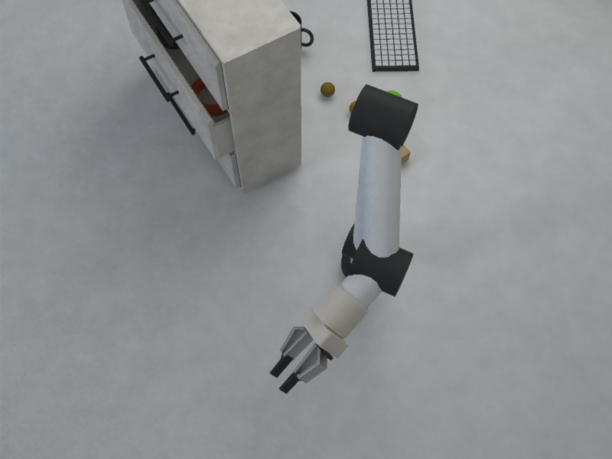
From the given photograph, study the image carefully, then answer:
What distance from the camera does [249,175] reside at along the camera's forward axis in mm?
1736

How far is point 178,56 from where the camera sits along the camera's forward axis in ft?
5.797

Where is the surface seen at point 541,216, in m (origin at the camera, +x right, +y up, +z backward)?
(0.587, 0.032, -1.768)

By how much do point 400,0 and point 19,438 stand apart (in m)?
1.532

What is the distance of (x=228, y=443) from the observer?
1.520 m

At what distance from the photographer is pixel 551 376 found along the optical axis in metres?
1.587

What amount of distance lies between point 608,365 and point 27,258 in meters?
1.383

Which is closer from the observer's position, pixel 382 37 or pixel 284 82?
pixel 284 82

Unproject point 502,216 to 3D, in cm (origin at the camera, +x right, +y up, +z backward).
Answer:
(49.0, 3.3, -176.9)

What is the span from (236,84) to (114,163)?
56.1 centimetres

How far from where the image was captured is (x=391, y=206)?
1125 mm

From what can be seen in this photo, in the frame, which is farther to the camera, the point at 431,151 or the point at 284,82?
the point at 431,151

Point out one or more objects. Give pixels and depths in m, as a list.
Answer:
- ball (327, 89): 1.899 m

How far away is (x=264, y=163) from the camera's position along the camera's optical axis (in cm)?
172.9

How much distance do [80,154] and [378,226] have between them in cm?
101.9

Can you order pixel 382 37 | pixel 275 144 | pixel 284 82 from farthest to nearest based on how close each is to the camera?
1. pixel 382 37
2. pixel 275 144
3. pixel 284 82

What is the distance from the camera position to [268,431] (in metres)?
1.531

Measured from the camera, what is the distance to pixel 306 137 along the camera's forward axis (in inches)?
73.74
